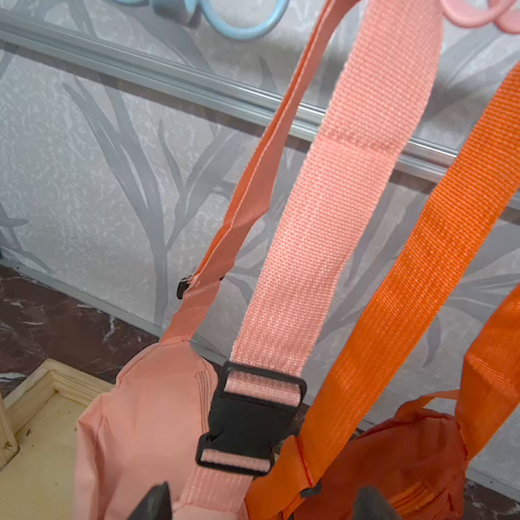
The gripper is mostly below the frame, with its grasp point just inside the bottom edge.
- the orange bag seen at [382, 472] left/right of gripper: right
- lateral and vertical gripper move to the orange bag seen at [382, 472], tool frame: 123 millimetres right, then 217 millimetres down
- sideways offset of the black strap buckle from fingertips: 8 millimetres left
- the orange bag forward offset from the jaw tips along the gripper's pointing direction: 185 millimetres
